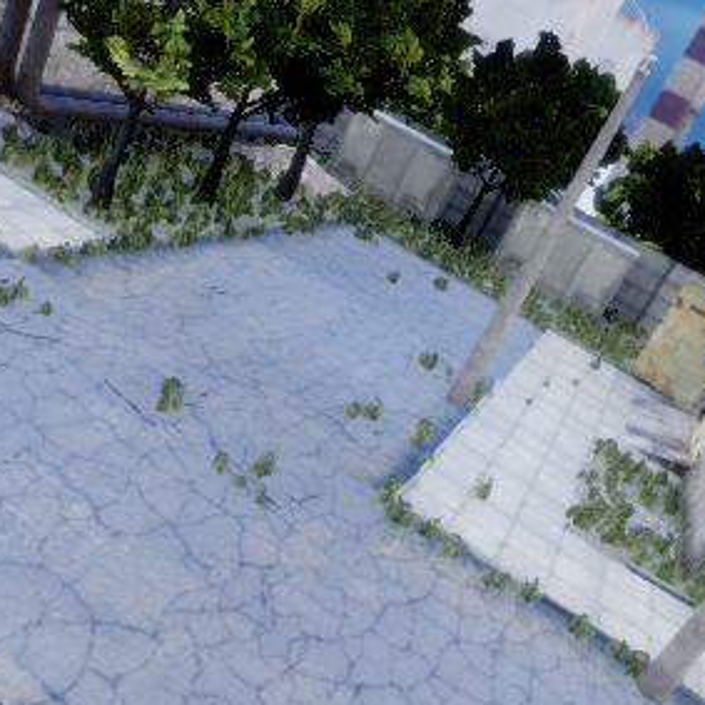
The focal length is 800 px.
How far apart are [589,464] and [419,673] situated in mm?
10348

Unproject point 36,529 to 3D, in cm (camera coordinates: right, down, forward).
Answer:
(-390, 221, 1006)

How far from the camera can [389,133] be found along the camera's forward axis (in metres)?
36.5

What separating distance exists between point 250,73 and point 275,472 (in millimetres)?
11266

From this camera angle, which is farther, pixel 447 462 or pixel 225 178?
pixel 225 178

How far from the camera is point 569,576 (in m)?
14.7

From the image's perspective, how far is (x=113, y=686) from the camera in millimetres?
8545

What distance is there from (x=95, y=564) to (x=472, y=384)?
37.0 feet

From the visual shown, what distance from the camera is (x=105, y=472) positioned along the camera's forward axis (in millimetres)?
11615

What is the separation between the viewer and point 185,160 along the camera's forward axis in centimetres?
2811

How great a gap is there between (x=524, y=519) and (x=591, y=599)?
2135 mm

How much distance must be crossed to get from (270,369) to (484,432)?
5525 millimetres

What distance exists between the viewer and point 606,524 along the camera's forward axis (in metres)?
17.2

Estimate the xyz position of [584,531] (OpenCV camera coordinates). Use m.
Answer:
(4.81, 3.71, 16.23)

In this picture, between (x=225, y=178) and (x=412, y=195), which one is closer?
(x=225, y=178)

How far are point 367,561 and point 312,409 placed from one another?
437cm

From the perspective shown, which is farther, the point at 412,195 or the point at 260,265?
the point at 412,195

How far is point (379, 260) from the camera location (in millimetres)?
28500

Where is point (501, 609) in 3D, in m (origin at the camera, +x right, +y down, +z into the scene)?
(2.46, 4.18, 12.82)

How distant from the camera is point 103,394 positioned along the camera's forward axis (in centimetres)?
1333

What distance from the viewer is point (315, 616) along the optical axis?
10806 millimetres

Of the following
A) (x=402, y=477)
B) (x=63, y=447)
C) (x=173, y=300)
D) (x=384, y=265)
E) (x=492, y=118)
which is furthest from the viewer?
(x=492, y=118)

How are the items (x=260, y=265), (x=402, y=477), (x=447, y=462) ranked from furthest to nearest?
(x=260, y=265) > (x=447, y=462) > (x=402, y=477)
